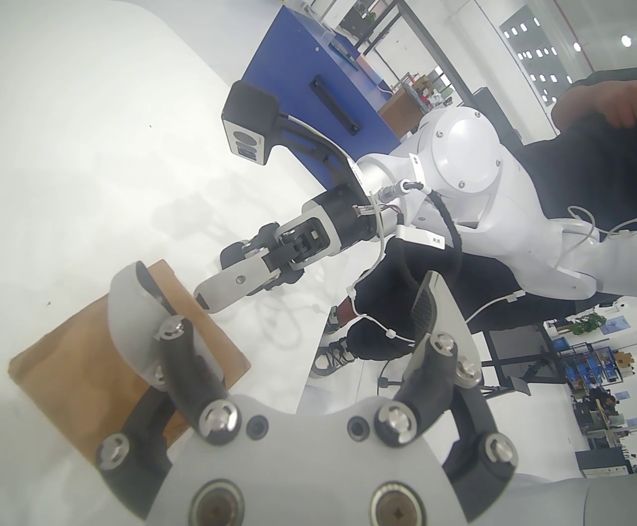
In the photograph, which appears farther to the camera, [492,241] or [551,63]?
[551,63]

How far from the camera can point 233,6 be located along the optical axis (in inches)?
96.04

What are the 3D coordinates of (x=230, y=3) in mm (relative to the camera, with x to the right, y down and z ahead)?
(-876, -2875, 2415)

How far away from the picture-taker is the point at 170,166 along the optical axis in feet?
0.929

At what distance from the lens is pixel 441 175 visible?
0.636 ft

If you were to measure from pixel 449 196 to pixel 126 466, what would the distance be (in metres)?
0.254

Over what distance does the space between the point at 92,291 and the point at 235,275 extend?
13.0cm

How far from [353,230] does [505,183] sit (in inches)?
6.62

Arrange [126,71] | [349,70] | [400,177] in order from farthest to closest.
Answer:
[349,70] → [126,71] → [400,177]

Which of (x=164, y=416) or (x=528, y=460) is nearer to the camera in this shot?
(x=164, y=416)

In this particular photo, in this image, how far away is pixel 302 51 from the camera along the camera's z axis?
458 mm

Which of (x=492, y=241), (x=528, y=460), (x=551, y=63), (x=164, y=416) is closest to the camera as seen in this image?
(x=164, y=416)

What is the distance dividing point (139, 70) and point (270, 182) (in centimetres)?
24.0

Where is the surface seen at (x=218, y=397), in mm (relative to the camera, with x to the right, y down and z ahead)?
(-25, 36, 63)

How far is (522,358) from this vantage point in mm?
1333

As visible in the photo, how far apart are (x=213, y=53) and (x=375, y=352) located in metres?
2.399

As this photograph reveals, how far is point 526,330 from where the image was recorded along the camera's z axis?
1480mm

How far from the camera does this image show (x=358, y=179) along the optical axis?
0.194m

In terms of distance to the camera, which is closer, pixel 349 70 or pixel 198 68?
pixel 198 68

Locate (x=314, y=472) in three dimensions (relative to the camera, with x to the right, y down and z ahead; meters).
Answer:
(0.001, 0.045, 0.050)

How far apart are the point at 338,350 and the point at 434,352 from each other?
1114 millimetres

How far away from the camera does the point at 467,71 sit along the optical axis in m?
4.967

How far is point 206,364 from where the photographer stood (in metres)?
0.072
